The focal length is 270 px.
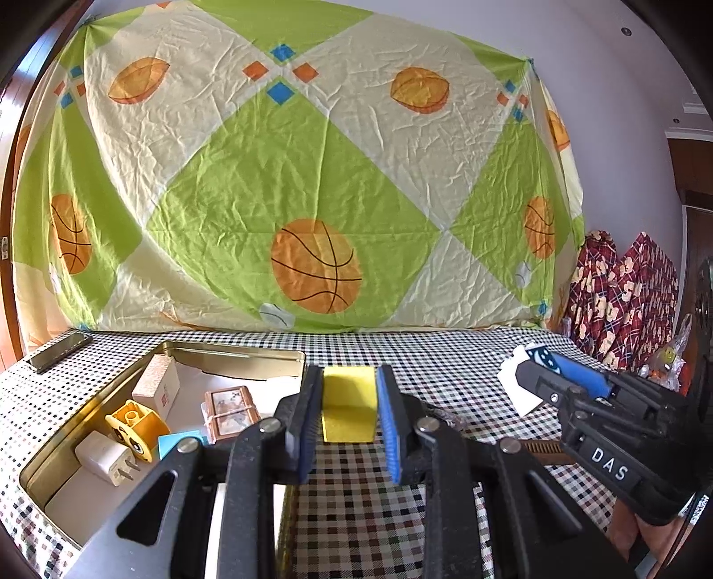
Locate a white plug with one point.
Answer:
(106, 459)

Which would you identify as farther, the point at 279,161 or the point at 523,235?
the point at 523,235

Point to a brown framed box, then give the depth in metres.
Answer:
(229, 412), 0.194 metres

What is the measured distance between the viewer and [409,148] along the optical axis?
43.1 centimetres

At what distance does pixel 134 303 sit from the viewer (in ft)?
1.29

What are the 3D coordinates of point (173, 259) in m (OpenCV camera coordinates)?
(-0.303, -0.077, 0.397)

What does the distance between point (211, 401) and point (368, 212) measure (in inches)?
14.63

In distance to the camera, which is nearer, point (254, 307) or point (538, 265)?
point (254, 307)

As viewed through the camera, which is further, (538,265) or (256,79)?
(538,265)

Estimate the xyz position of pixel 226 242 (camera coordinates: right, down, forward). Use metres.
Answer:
(-0.198, -0.101, 0.401)

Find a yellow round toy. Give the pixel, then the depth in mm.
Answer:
(133, 423), 156 mm

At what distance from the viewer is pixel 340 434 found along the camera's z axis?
0.407 ft

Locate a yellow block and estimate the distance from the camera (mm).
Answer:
(348, 409), 117 mm

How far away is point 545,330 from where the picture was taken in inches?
21.47

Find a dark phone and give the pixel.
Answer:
(57,352)

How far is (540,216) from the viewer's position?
0.53 metres

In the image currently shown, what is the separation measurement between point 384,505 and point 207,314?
1.394 feet

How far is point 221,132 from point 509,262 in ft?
2.09

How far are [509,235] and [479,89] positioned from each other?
0.36 m

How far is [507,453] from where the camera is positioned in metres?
0.06

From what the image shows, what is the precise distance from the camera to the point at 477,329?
1.836 feet

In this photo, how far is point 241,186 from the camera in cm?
38.1

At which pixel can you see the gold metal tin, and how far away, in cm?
[231,354], 31.6 cm
